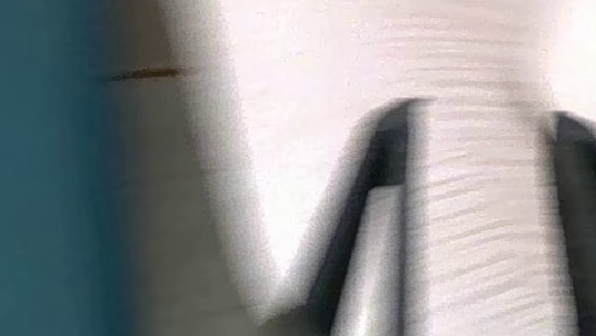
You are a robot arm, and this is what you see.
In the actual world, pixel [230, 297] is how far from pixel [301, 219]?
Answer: Roughly 83.8 cm in a straight line.
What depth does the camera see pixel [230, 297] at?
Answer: Around 134.4 cm.
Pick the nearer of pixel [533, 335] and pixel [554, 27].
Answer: It looks like pixel [533, 335] is nearer.
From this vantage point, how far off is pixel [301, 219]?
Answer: 53.7 cm.
